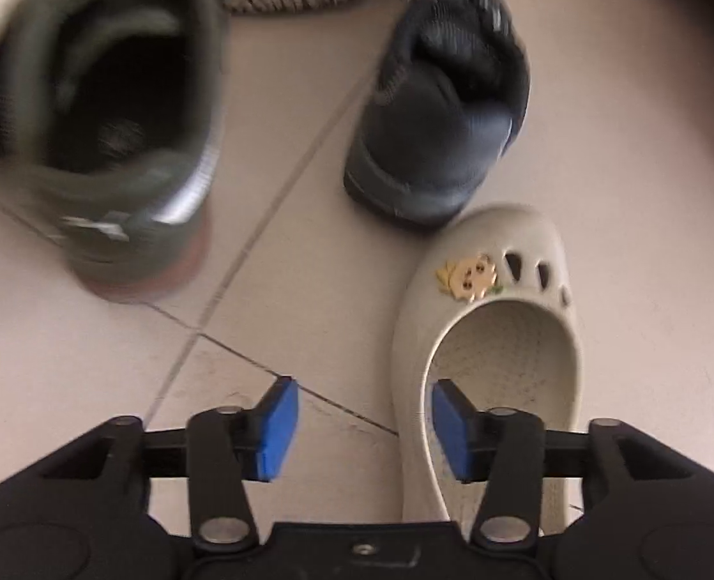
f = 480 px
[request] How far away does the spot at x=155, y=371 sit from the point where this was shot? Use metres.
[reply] About 0.202 metres from the camera.
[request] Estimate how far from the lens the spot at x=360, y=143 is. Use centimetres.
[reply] Approximately 23.4 centimetres.
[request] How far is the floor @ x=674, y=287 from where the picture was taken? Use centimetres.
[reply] 31.6 centimetres.
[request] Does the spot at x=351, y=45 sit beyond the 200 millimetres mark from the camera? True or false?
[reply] true
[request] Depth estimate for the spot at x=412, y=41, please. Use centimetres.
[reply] It's about 21.2 centimetres away.
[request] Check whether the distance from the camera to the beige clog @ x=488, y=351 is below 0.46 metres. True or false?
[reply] true
